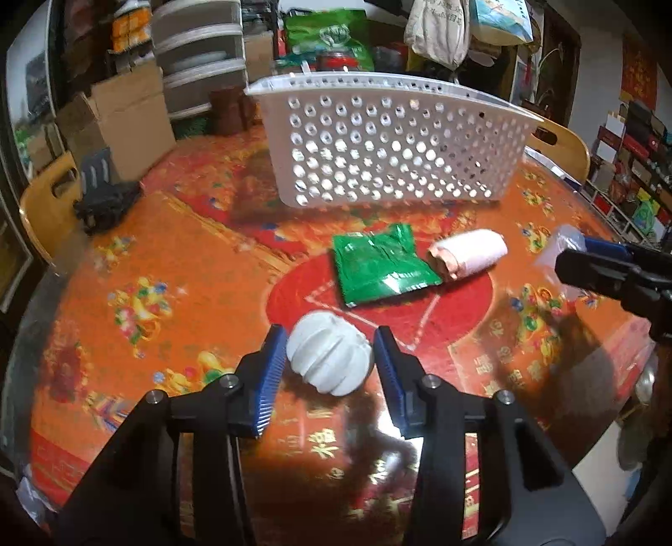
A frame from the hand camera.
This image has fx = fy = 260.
Question: Point to the round table, then give the depth in centimetres. If it isn't there, say "none".
Answer: (167, 273), 20.0cm

Question: If you measured from the camera, would point (123, 319) or point (186, 452) be closer?
Answer: point (186, 452)

Question: Locate a pink roll with one point. If it isn't there, say "none".
Answer: (470, 251)

Question: Using depth, how far is point (175, 344) from point (158, 321)? [centimetres] Leave out the unit.
Answer: 2.9

Question: The green packet at (382, 264) is how far from the camera? [centimetres] Leave out the unit. If it isn't there, say "none".
Answer: 18.2

Question: I need to know which is nearer the camera, the white ribbed soft ball or point (518, 262). If it isn't there, say "none".
Answer: white ribbed soft ball

